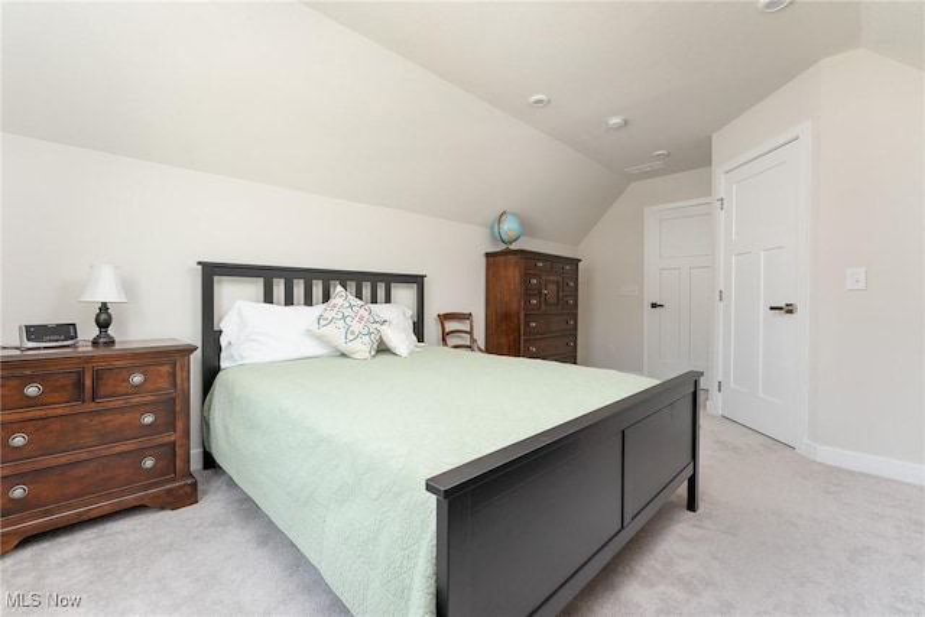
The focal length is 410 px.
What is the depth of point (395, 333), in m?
2.674
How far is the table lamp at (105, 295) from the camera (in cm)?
190.2
